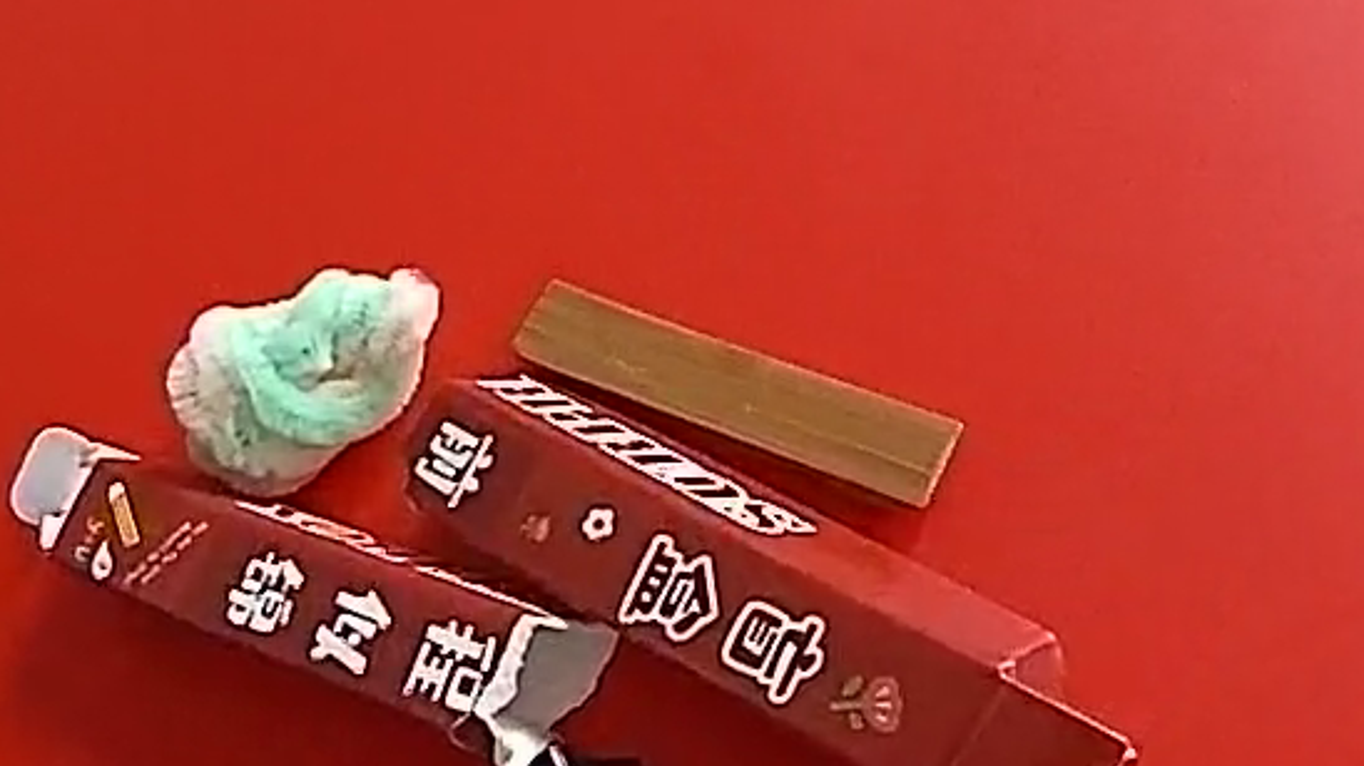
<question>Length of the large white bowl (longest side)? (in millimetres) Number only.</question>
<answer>large white bowl not visible</answer>
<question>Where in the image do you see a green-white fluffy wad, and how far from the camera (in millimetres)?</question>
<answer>299,369, 193mm</answer>
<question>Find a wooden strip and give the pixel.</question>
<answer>742,389</answer>
